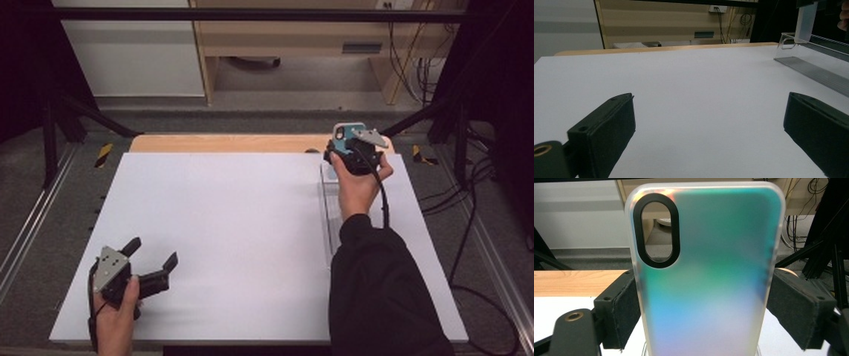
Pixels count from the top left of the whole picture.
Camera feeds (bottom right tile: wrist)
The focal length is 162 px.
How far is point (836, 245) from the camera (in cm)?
95.7
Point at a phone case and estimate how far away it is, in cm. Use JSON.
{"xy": [708, 274], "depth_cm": 7.6}
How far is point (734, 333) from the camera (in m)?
0.089
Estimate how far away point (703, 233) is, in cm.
6.8
